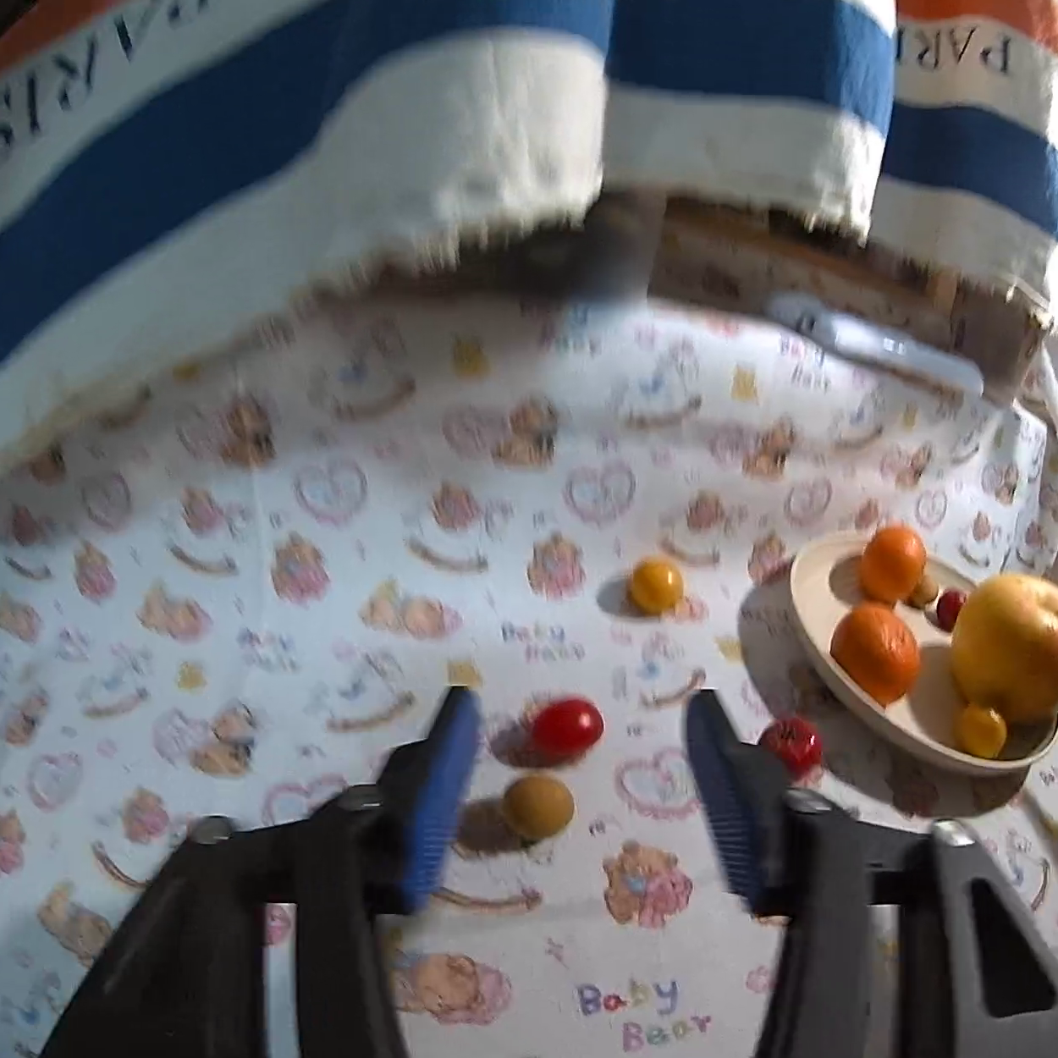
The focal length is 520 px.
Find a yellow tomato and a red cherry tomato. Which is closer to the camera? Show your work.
Yellow tomato: pixel (656, 586), depth ≈ 25.8 cm
Red cherry tomato: pixel (569, 726), depth ≈ 18.3 cm
Depths: 18.3 < 25.8
Answer: red cherry tomato
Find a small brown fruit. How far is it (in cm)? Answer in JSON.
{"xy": [539, 807], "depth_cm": 15.2}
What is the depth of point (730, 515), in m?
0.282
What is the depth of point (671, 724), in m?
0.209
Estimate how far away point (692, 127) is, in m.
0.141
